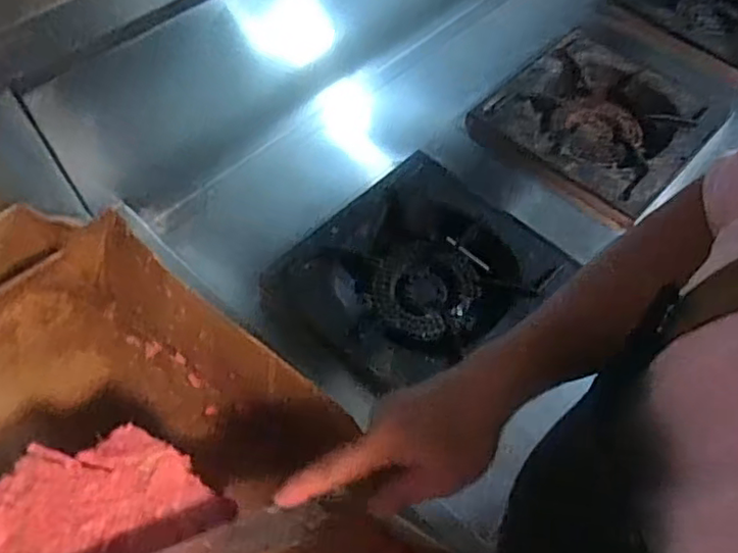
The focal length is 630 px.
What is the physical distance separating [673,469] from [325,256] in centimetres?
58.4

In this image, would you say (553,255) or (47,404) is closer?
(47,404)

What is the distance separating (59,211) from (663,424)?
2.411 feet

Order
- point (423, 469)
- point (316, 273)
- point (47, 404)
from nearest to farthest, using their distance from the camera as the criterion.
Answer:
1. point (423, 469)
2. point (47, 404)
3. point (316, 273)

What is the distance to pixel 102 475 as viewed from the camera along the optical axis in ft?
1.666

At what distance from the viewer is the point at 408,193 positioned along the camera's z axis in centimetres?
85.3

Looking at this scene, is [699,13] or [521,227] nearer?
[521,227]

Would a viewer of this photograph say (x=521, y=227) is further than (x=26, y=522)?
Yes

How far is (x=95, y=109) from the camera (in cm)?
75.2

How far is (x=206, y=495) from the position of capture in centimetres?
49.9

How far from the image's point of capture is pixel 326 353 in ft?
2.355

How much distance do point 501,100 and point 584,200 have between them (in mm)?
221

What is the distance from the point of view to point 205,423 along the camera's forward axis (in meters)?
0.653

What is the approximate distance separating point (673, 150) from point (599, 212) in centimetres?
16.2

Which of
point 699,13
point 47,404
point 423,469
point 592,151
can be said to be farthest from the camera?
point 699,13

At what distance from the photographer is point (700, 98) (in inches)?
37.68

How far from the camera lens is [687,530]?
0.751 feet

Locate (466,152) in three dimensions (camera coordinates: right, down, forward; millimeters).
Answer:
(143, -181, 911)

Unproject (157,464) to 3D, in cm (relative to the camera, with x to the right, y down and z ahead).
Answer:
(-16.6, 14.9, 51.4)

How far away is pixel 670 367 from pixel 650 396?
0.018m

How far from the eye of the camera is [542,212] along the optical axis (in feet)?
2.791

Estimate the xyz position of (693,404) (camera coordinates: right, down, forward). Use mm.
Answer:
(134, 53, 250)

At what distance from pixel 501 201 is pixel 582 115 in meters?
0.246
